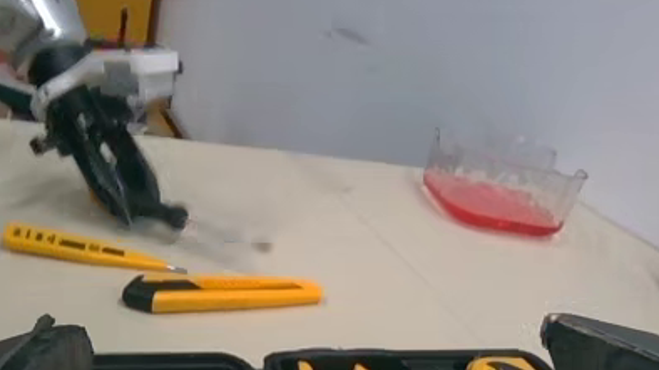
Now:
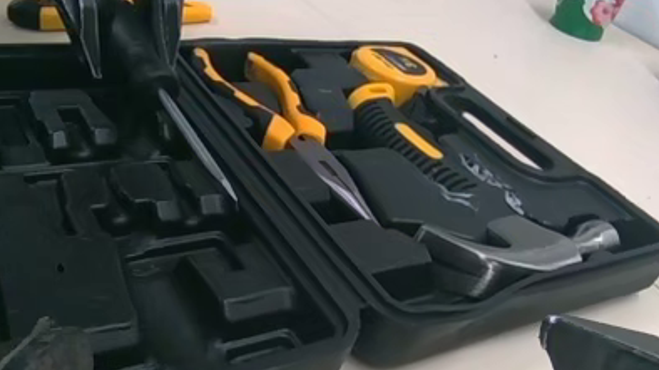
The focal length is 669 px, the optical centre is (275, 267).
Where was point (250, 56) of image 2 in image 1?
[356, 369]
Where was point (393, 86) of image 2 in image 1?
out of view
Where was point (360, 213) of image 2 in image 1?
out of view
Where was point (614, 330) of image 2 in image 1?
on the gripper
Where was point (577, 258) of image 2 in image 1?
out of view
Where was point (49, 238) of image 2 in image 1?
out of view
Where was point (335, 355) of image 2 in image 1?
out of view
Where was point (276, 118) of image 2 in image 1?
out of view
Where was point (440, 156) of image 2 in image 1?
out of view
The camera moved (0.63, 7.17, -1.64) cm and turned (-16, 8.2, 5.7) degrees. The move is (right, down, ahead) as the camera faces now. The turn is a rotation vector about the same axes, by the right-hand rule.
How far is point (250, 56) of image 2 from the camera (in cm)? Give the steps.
Same point in image 1: (356, 369)
Lens distortion: small
Corrected for the turn = (356, 369) rotated by (16, -8.2, -5.7) degrees = (260, 177)
Disparity in y = 177 − 56 = 121 px
Pixels from centre = 177 − 267 = -90 px
Depth = (focal length × move down − pixels from centre × move ahead) / disparity = (669 × 7.17 − (-90) × (-1.64)) / 121 = (4796.73 − 147.6) / 121 = 4649.13 / 121 = 38.4 cm
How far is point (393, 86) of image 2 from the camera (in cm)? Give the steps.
Same point in image 1: out of view, so can't triangulate
Estimated depth ≈ 40.6 cm
